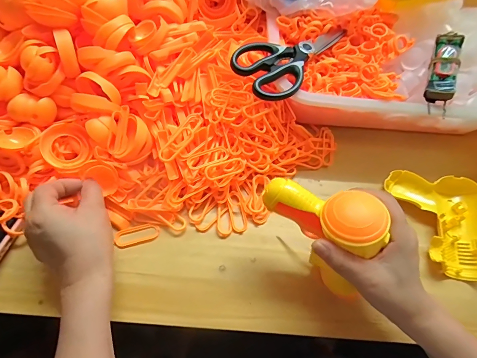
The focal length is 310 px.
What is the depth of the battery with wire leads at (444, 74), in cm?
39.6
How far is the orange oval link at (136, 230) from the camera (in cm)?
38.1
